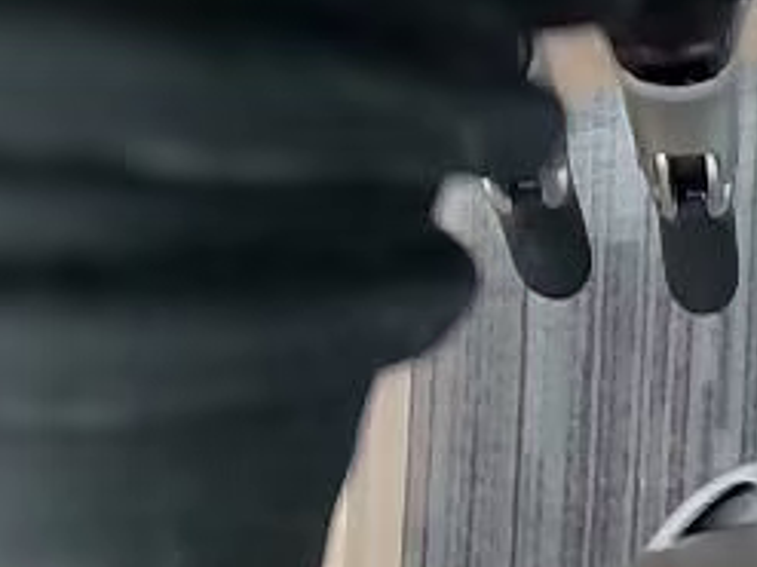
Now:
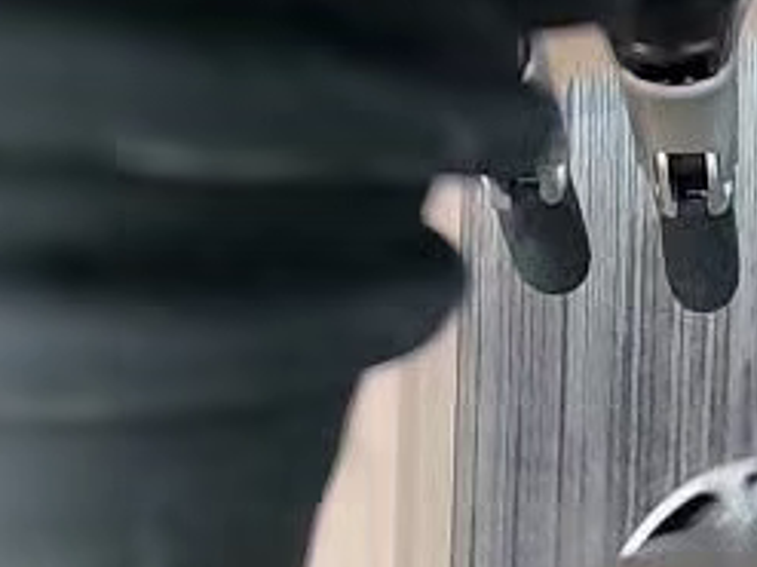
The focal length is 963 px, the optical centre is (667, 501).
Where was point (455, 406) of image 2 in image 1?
[409, 425]
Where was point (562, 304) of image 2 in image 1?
[523, 326]
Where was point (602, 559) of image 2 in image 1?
out of view
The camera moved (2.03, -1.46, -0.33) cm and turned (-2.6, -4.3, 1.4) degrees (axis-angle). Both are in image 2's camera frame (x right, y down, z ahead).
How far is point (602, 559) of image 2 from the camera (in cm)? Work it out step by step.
Same point in image 1: out of view, so can't triangulate
Depth by eye ≈ 66.3 cm
